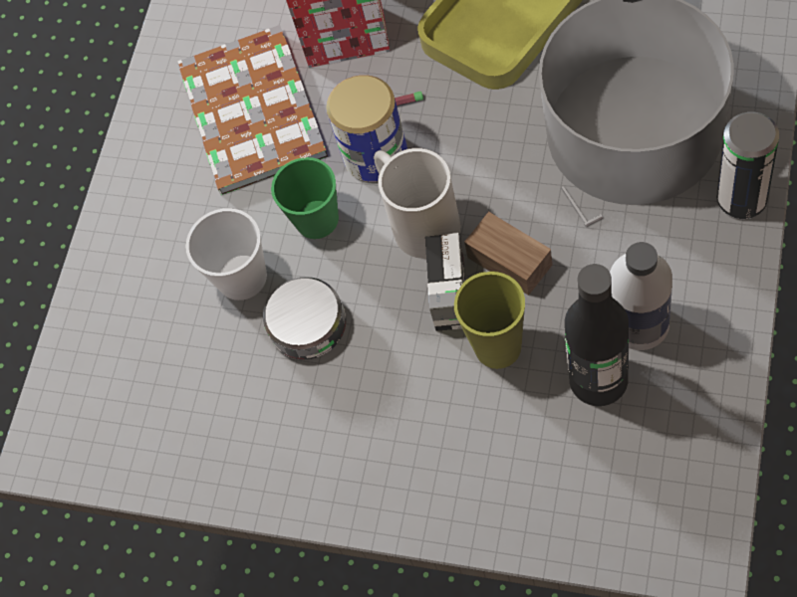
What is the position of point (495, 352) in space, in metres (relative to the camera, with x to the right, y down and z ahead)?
(0.097, 0.054, 1.434)

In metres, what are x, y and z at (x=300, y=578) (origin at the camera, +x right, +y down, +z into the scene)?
(-0.156, 0.446, 2.276)

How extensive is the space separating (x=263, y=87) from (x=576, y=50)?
1.196 feet

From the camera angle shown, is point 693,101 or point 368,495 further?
point 693,101

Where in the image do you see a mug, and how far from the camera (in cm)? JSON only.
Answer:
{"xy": [413, 190], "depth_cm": 155.9}

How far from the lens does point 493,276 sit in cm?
141.5

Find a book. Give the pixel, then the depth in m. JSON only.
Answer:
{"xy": [250, 108], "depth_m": 1.653}

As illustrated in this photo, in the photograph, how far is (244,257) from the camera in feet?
5.186

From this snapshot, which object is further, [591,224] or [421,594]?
[421,594]

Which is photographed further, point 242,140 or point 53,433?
point 242,140

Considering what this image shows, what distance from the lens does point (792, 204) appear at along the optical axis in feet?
8.005

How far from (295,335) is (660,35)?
523 millimetres

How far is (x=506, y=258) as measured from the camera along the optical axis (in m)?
1.497

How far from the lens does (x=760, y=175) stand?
4.715 ft

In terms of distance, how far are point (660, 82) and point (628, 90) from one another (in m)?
0.037

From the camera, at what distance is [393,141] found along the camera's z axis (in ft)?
5.083

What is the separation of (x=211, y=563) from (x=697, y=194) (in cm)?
112.7

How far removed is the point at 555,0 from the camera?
1.674 meters

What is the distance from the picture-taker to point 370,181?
1.599 m
